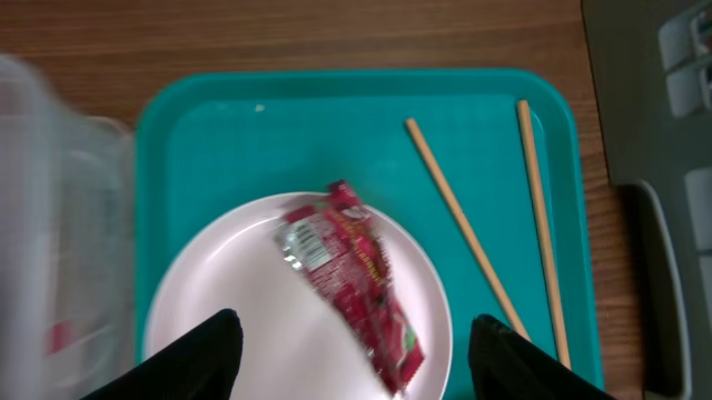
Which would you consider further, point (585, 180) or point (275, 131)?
point (585, 180)

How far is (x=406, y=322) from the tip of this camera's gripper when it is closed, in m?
0.149

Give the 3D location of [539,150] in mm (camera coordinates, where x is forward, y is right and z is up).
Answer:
(267, 135, 38)

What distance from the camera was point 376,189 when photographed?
254mm

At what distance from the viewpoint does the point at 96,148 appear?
0.197m

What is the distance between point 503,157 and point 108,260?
26.5 centimetres

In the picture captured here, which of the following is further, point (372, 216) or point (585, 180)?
point (585, 180)

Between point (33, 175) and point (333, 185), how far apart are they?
0.139 m

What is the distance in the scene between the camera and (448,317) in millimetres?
227

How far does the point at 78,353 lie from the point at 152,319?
0.040 m

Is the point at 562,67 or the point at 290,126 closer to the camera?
the point at 290,126

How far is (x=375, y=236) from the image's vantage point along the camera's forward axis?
0.216m

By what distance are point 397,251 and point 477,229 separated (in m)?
0.067

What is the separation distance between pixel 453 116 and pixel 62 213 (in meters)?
0.236

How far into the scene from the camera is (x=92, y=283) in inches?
7.27

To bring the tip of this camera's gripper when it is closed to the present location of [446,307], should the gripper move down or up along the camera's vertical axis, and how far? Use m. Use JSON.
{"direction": "down", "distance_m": 0.033}

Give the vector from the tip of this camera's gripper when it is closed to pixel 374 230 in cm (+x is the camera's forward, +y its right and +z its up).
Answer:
(14.1, 1.2, 1.5)

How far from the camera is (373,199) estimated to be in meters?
0.253

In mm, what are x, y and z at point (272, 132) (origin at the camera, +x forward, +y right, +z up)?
(248, -58, 47)

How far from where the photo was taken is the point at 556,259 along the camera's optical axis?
0.262 metres

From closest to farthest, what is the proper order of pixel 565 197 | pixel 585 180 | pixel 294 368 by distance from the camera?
pixel 294 368 → pixel 565 197 → pixel 585 180

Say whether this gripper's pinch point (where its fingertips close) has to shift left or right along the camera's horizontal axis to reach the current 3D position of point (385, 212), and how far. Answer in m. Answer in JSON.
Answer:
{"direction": "right", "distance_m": 0.021}

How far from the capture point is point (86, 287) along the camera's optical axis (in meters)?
0.178

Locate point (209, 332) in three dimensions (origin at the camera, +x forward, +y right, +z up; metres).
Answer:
(0.078, -0.032, -0.029)

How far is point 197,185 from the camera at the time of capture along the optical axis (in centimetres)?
24.1

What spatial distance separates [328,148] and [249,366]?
0.152m

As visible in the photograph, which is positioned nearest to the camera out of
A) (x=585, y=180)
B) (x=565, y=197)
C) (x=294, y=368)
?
(x=294, y=368)
